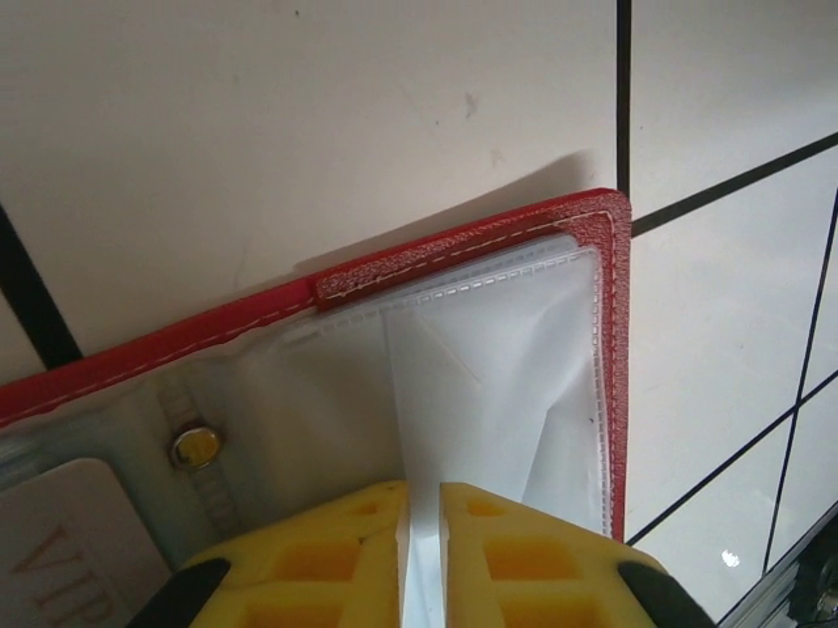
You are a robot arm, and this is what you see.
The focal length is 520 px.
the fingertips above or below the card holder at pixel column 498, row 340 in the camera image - below
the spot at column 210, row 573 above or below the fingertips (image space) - below
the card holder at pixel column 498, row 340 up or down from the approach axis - up
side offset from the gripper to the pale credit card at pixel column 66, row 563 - 4.6 centimeters to the left
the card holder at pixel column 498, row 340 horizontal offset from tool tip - 1.3 centimeters to the right
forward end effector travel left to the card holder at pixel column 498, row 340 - 1.2 centimeters
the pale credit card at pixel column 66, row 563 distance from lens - 6.5 centimeters
